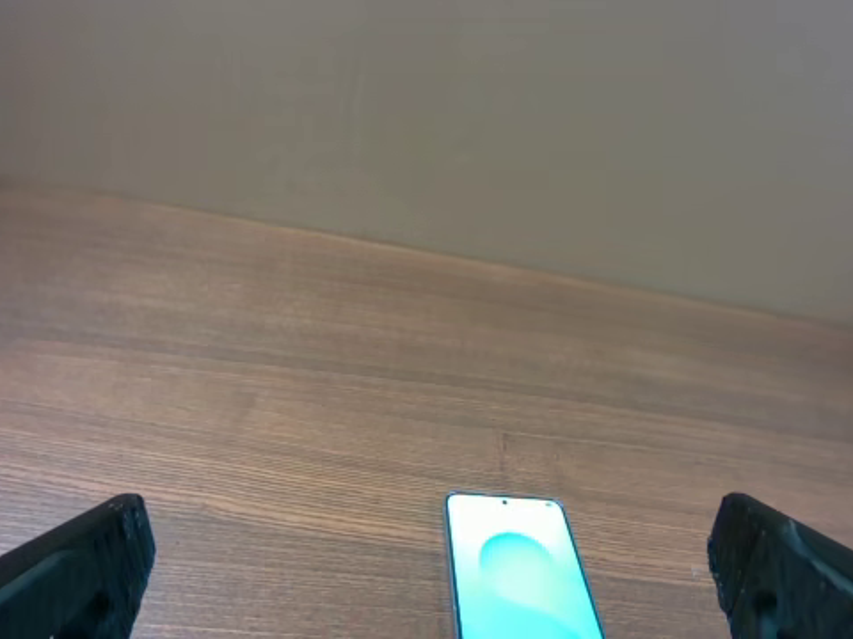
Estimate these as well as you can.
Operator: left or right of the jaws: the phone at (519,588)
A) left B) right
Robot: B
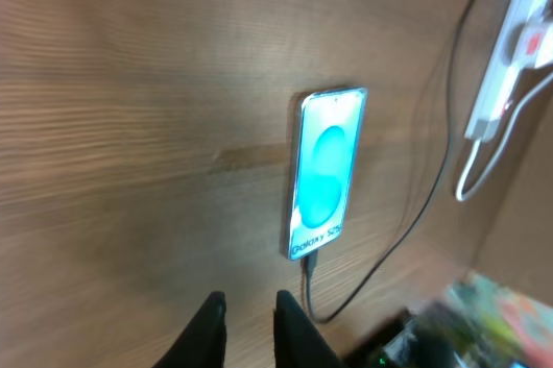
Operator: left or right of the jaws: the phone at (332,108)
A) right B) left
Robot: A
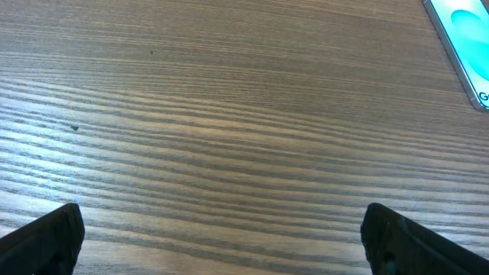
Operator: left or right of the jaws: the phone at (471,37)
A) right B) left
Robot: A
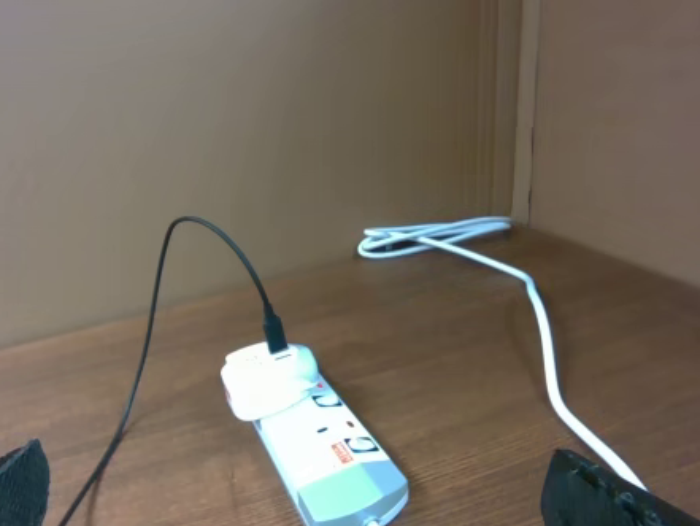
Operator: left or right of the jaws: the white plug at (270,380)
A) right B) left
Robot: B
